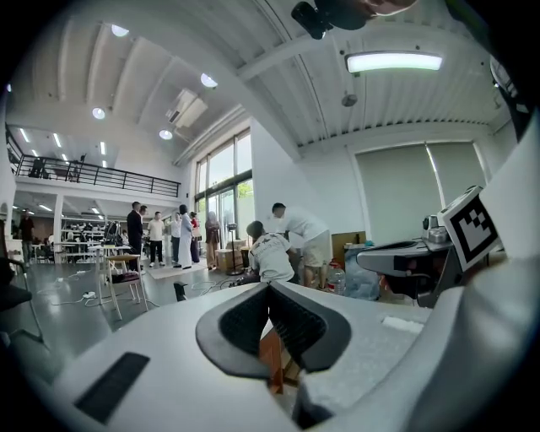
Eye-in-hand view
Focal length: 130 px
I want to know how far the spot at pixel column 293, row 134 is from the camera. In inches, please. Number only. 83.6
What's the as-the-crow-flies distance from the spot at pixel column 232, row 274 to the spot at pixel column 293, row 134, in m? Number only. 3.033
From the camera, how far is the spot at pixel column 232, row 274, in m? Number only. 2.485
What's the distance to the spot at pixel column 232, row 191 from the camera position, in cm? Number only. 391.1
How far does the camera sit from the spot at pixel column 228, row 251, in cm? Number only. 289.3
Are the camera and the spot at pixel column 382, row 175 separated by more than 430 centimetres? No
